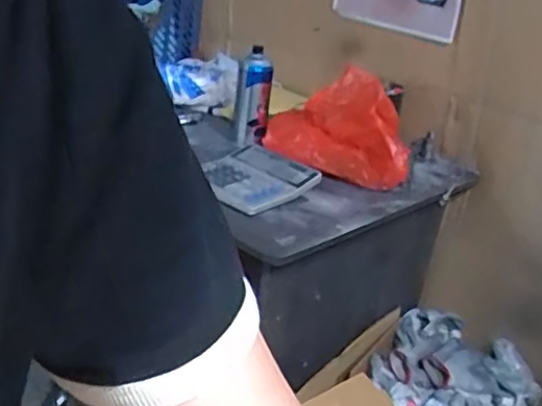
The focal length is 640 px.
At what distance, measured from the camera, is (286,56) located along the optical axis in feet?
5.485

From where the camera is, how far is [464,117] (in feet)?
4.587

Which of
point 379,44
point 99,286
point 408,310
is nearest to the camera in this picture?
point 99,286

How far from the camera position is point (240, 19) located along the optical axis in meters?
1.761

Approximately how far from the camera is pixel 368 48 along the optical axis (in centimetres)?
159.6

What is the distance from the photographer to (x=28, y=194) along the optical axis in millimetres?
207

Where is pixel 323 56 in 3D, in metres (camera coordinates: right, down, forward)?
(0.133, -0.368, 1.607)

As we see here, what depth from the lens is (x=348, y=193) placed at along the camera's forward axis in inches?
45.35

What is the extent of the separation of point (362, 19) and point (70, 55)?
140.7 cm

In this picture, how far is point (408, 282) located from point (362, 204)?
0.311m

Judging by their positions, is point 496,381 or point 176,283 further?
point 496,381

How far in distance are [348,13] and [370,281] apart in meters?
0.682

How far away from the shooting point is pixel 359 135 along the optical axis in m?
1.220

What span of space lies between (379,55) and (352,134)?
41.9 cm

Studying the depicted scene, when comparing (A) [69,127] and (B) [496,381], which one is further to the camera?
(B) [496,381]

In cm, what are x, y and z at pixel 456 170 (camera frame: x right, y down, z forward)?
(39.7, -7.0, 136.4)

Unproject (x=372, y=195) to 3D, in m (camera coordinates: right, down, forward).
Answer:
(0.186, -0.014, 1.164)

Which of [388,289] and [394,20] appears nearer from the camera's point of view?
[388,289]

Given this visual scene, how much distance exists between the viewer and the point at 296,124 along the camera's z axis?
1275 mm

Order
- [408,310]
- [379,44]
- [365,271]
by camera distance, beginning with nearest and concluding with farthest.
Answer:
[365,271], [408,310], [379,44]

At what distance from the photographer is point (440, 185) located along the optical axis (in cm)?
125.1

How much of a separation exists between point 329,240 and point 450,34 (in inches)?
24.24

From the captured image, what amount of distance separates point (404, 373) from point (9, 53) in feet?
4.045
